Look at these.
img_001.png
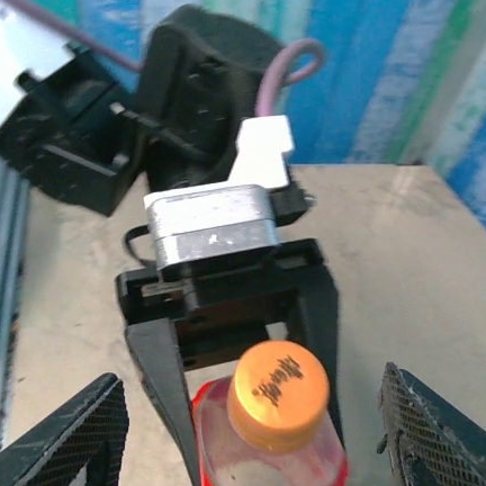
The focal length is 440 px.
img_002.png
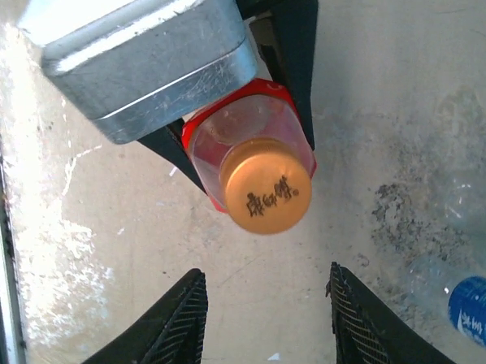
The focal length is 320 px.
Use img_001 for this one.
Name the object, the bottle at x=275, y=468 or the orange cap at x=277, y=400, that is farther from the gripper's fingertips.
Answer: The bottle.
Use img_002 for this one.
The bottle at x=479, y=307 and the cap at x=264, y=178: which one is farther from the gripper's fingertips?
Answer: The bottle.
